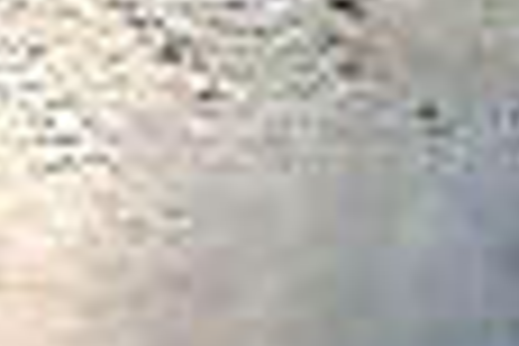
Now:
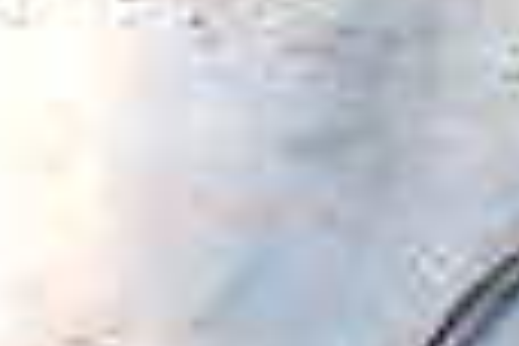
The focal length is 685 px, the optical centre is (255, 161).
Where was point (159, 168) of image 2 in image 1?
[351, 290]
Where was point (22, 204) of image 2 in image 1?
[176, 342]
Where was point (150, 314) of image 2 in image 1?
out of view
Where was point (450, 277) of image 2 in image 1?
out of view
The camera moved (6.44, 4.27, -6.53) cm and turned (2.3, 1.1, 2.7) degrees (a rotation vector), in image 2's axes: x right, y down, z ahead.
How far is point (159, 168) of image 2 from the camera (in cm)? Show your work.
Same point in image 1: (351, 290)
Lens distortion: small
Without the rotation = (351, 290) rotated by (-2.3, -1.1, -2.7) degrees = (345, 314)
Disparity in x = 345 - 159 = 186 px
Pixels from centre = 345 - 255 = 90 px
Depth = (focal length * move right - pixels from centre * move ahead) / disparity = (685 * 6.44 - 90 * (-6.53)) / 186 = (4411.4 - (-587.7)) / 186 = 4999.1 / 186 = 26.9 cm
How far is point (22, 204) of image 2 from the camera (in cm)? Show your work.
Same point in image 1: (176, 342)
Lens distortion: too large to triangulate
Estimated depth: about 25.0 cm
